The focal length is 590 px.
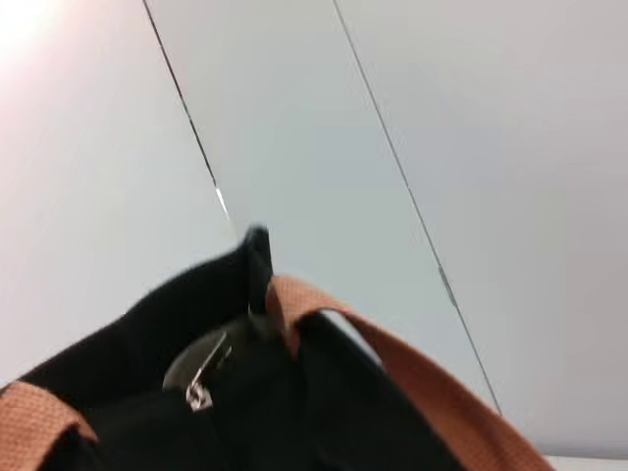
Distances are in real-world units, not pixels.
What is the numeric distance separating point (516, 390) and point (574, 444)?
0.071m

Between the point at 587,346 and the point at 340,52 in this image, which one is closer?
the point at 587,346

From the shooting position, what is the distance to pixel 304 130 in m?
0.756

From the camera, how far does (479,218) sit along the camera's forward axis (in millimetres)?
595

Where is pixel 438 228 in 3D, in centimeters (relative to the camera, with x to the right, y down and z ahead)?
(12.6, -1.0, 63.6)

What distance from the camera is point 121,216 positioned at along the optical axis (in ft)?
2.885

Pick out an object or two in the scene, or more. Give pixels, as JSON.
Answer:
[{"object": "strap", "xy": [392, 364]}]

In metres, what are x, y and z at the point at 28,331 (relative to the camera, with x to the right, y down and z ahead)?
(-0.381, 0.123, 0.784)

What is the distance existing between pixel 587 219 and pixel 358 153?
268mm

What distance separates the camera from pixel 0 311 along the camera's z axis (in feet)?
2.535

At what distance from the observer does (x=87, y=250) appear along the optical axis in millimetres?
845

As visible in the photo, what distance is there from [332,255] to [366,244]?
0.231 feet

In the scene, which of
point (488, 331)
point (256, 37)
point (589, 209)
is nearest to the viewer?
point (589, 209)

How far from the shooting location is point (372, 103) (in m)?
0.659

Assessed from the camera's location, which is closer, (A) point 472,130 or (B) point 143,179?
(A) point 472,130

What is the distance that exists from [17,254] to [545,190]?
661mm

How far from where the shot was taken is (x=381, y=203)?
2.253ft

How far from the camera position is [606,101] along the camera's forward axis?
19.01 inches
